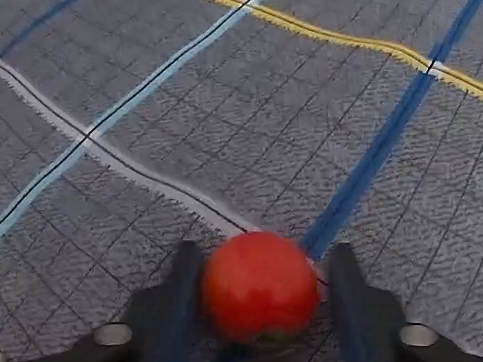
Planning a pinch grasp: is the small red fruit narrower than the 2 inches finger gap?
Yes

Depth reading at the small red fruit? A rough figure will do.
Around 4 inches

